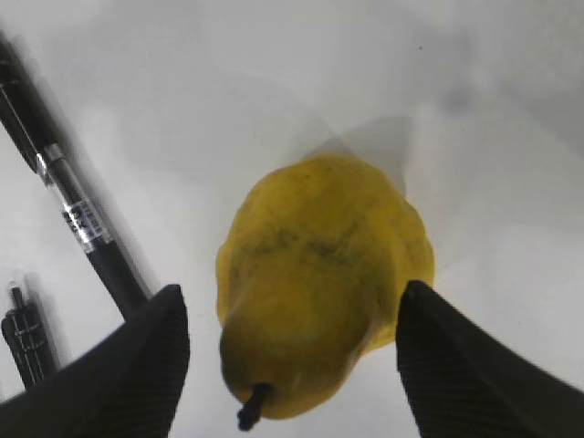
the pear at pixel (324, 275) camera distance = 11.3 cm
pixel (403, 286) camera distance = 13.6 cm
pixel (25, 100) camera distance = 16.8 cm
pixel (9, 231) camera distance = 18.5 cm
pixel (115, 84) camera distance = 17.3 cm
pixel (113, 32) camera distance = 16.9 cm
